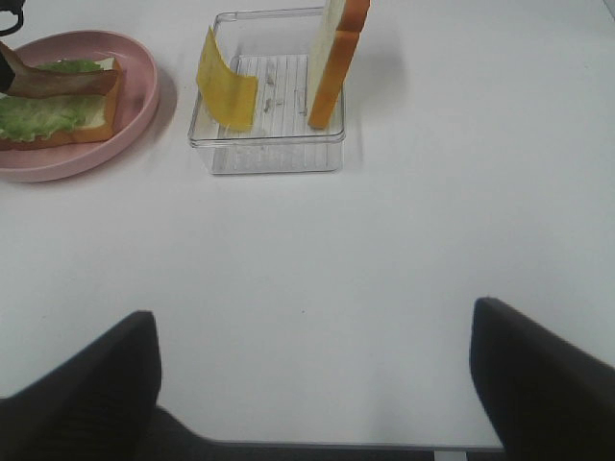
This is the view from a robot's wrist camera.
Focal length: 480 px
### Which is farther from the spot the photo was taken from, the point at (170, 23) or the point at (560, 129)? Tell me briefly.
The point at (170, 23) lies farther out.

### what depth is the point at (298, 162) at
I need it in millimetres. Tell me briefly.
Around 432 mm.

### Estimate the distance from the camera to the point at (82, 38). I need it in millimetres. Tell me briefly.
548 mm or so.

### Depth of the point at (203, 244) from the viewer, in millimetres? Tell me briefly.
The depth is 404 mm.

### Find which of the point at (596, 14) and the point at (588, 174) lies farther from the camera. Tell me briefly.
The point at (596, 14), I'd say.

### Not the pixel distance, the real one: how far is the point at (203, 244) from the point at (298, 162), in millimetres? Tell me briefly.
My estimate is 111 mm.

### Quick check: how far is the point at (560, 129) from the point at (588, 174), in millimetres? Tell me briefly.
Close to 55 mm.

